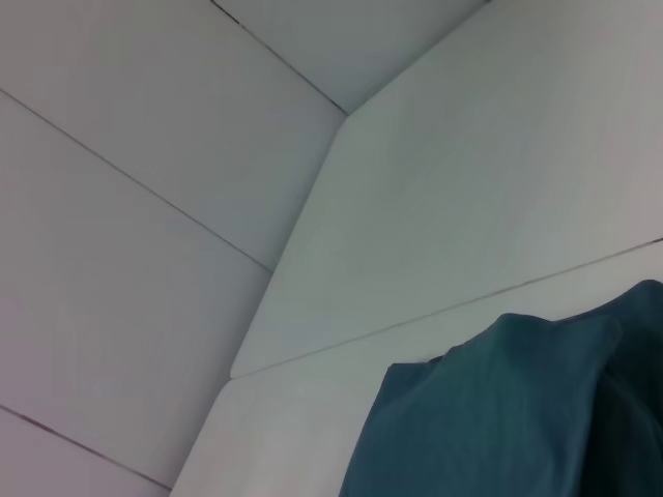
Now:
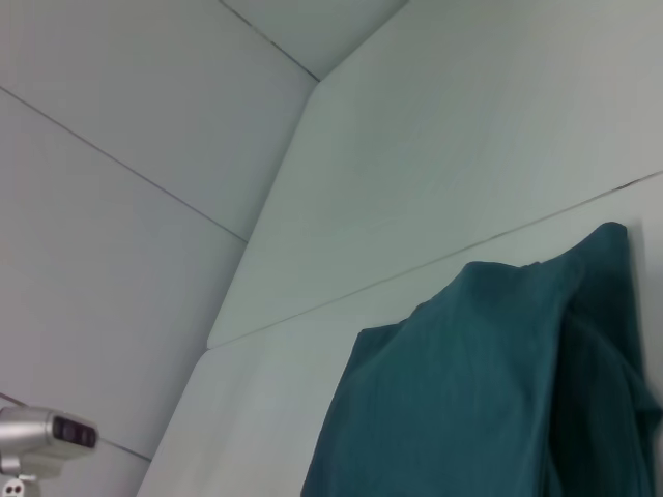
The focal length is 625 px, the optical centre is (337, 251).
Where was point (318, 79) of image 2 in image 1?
[347, 113]
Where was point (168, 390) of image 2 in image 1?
[189, 418]
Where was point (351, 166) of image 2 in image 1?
[380, 201]
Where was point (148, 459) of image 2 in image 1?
[168, 488]
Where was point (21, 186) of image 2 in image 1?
[56, 212]
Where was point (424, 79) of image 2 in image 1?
[455, 119]
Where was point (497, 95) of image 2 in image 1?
[531, 140]
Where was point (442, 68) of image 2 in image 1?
[474, 109]
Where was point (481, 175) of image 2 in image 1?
[514, 219]
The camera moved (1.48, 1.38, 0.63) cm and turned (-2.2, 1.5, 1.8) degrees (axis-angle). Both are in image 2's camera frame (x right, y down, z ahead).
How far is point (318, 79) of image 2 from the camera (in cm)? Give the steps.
Same point in image 1: (347, 113)
Lens distortion: small
Corrected for the turn = (347, 113) rotated by (2.2, -1.5, -1.8) degrees = (326, 88)
Shift in y = 88 - 79 = 9 px, too small to triangulate
Depth by eye: about 126.3 cm
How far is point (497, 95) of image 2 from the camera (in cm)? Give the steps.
Same point in image 1: (531, 140)
Lens distortion: small
Corrected for the turn = (531, 140) rotated by (2.2, -1.5, -1.8) degrees = (511, 110)
Shift in y = 110 - 95 = 15 px
Pixels from centre = 110 - 251 = -141 px
Depth = (focal length * move down - pixels from centre * move ahead) / shift = (625 * 1.38 - (-141) * 0.63) / 15 = (862.5 - (-88.83)) / 15 = 951.33 / 15 = 63.4 cm
